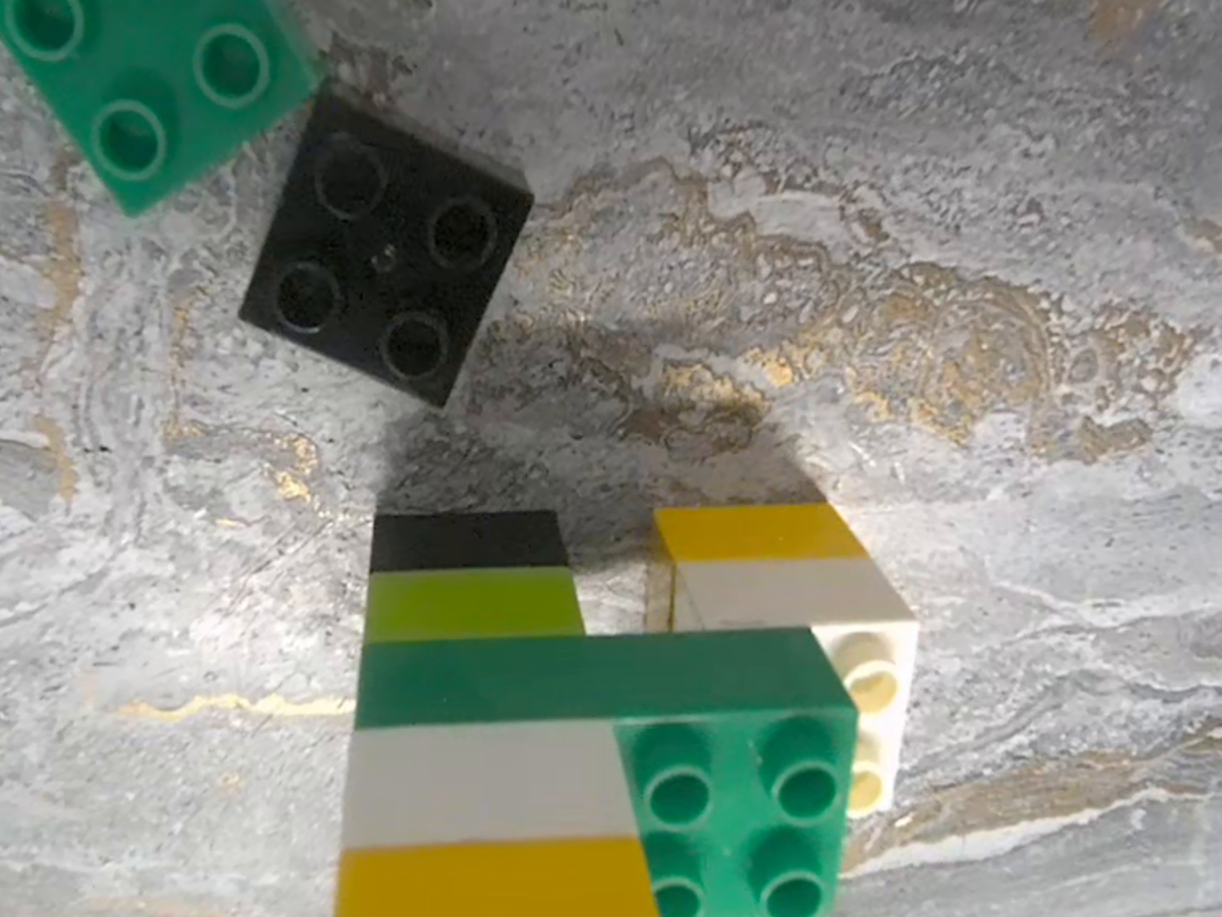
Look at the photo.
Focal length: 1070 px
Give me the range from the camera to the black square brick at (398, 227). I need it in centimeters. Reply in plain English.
The distance between the lens and the black square brick at (398, 227) is 15 centimeters.
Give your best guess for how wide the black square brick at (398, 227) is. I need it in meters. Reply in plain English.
The width of the black square brick at (398, 227) is 0.03 meters.
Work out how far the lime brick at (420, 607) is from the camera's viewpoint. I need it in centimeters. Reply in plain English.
Relative to the camera, the lime brick at (420, 607) sits at a depth of 16 centimeters.
